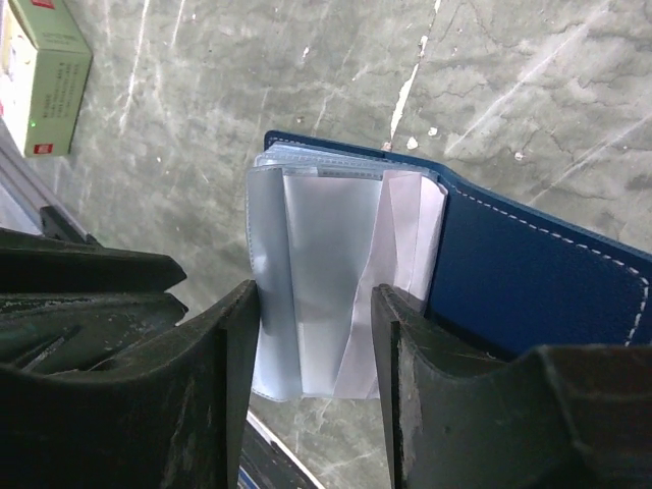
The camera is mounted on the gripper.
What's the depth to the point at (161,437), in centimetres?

around 6.5 cm

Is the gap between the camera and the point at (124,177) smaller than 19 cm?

nope

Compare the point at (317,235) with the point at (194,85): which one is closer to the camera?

the point at (317,235)

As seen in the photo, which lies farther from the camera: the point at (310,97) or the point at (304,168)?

the point at (310,97)

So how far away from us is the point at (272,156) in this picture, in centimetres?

around 14.0 cm

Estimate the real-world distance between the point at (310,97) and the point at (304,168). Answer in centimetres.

around 4.7 cm

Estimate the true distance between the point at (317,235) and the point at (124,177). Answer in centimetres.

around 21.0 cm

